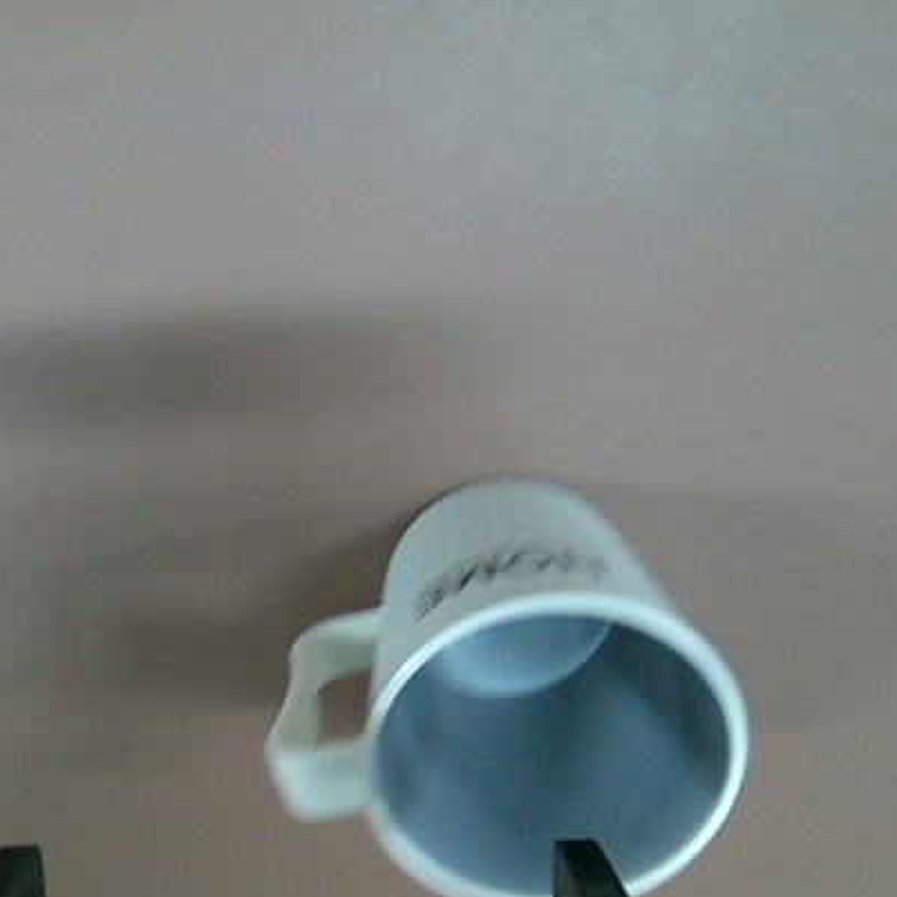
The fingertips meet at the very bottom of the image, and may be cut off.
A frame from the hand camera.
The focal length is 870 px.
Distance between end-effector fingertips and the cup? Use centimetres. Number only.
13.4
